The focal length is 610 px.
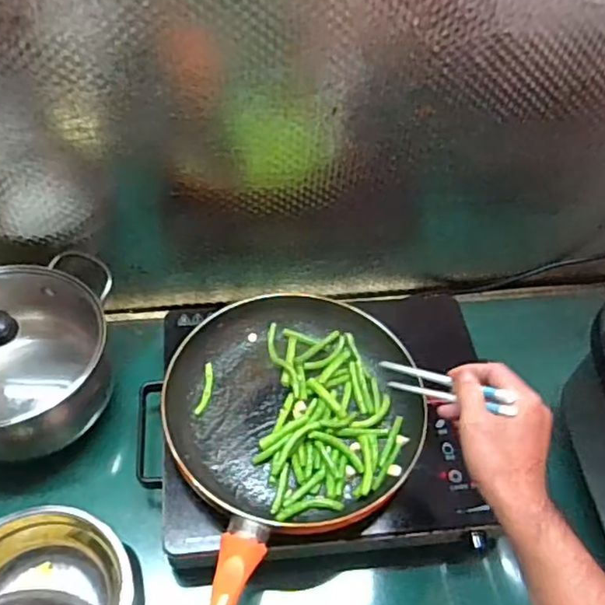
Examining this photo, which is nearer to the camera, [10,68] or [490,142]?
[10,68]

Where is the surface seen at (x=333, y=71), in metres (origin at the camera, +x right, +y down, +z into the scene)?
(0.032, -0.232, 0.637)

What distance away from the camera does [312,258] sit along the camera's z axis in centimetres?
86.2

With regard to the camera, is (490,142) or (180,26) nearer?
(180,26)

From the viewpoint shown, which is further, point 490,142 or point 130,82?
point 490,142

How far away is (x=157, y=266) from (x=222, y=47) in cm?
32.6

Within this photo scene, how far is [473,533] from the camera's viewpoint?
25.32 inches

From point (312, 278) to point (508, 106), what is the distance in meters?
0.341

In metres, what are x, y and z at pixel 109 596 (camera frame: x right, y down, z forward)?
(-0.197, 0.301, 0.593)

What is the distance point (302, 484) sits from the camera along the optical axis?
0.635m

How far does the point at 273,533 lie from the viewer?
0.573 metres

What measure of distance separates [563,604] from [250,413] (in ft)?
1.253

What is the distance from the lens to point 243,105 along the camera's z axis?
654mm

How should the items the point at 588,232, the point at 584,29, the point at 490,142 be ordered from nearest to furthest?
the point at 584,29
the point at 490,142
the point at 588,232

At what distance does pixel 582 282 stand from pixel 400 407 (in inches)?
18.77

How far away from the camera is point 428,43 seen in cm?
63.0

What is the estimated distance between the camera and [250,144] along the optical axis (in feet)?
2.283

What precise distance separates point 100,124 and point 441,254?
0.505 m

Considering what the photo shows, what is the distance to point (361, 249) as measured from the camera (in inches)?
34.11

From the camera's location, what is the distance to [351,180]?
75.8 centimetres

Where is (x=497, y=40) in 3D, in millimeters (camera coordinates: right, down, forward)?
(198, -264, 642)

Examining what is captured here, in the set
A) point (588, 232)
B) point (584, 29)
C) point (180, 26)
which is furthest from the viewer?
point (588, 232)

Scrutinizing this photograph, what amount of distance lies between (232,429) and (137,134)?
13.52 inches
